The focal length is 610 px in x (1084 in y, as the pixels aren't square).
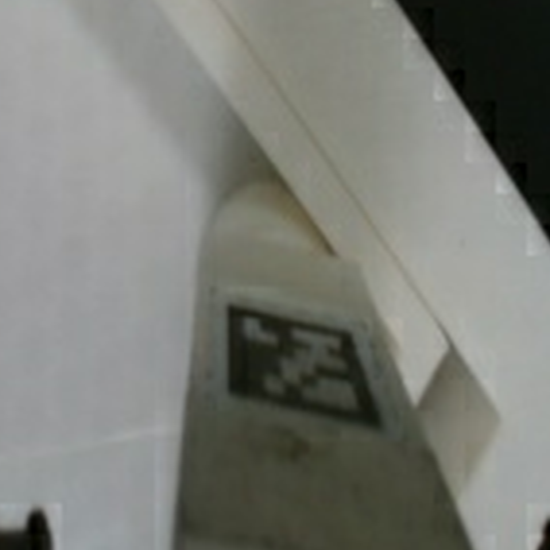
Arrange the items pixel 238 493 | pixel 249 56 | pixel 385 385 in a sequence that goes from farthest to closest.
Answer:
pixel 249 56 → pixel 385 385 → pixel 238 493

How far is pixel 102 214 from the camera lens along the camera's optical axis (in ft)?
0.460

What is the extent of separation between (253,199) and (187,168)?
1.6cm

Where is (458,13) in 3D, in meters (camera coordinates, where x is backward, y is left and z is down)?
(-0.141, -0.042, -0.034)

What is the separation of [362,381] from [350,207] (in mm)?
35

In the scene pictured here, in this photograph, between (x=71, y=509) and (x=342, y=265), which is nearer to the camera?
(x=342, y=265)

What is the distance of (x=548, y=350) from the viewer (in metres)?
0.126

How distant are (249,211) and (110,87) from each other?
35mm

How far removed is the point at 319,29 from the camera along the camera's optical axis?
0.366ft

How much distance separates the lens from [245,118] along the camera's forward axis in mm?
114

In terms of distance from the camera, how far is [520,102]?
0.478 feet

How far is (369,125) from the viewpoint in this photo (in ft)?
0.379

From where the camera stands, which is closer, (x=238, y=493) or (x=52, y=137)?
(x=238, y=493)

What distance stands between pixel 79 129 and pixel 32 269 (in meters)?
0.022

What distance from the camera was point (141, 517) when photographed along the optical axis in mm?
153

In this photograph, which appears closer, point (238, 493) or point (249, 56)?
point (238, 493)

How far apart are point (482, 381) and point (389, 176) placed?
32 mm

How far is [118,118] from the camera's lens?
137 mm

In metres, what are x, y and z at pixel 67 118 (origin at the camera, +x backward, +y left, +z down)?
(-0.136, 0.047, -0.020)

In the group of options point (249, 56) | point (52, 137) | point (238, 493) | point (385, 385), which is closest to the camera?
point (238, 493)

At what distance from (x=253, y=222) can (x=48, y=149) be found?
49 millimetres

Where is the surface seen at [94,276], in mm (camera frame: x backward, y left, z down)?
(-142, 42, 0)

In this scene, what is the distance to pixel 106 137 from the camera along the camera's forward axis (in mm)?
137
